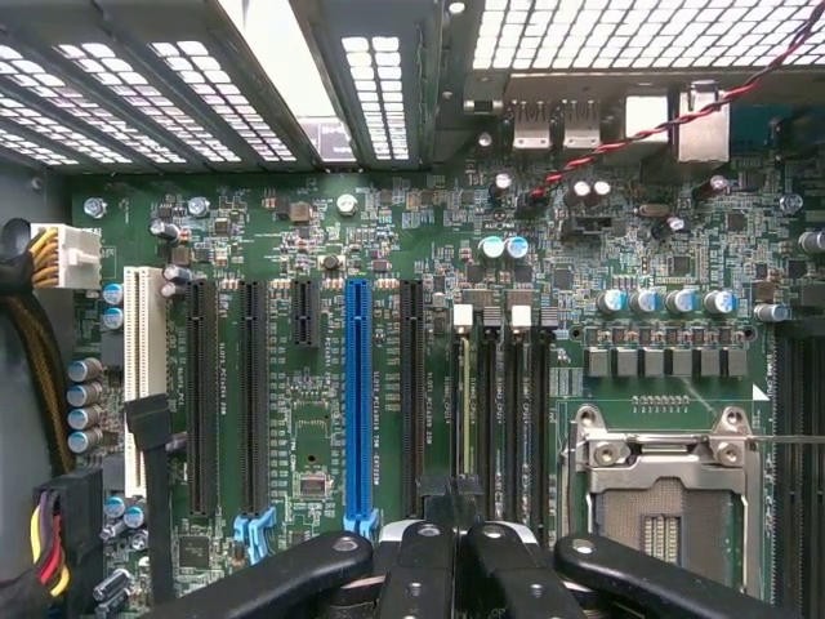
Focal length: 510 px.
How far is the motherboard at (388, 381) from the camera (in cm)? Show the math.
Physical span ≈ 27.0 cm
Edge pixels: (80, 390), (774, 371)
Span in the image = √((774 − 80)² + (390 − 371)²) = 694 px
Distance = focal length × physical span ÷ span in the image = 510 × 27.0 ÷ 694 = 19.8 cm
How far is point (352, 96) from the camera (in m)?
0.13
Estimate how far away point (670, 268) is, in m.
0.20
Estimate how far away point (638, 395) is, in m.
0.20
